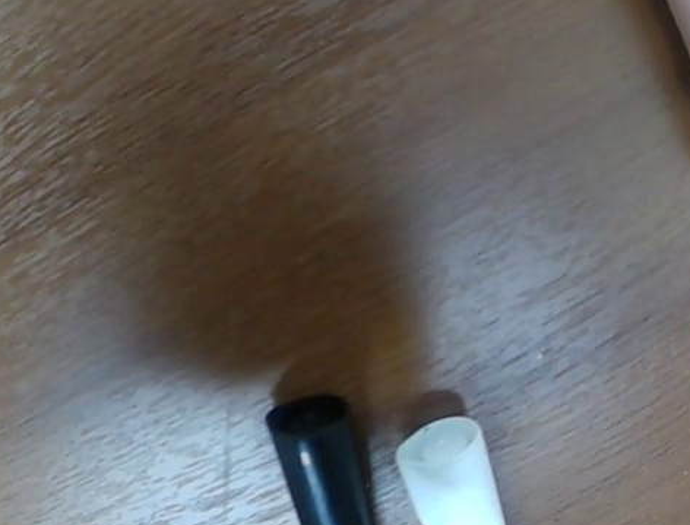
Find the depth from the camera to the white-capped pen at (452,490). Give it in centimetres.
10.9
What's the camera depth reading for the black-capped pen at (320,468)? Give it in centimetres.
10.8
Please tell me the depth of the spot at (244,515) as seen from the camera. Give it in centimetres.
12.4
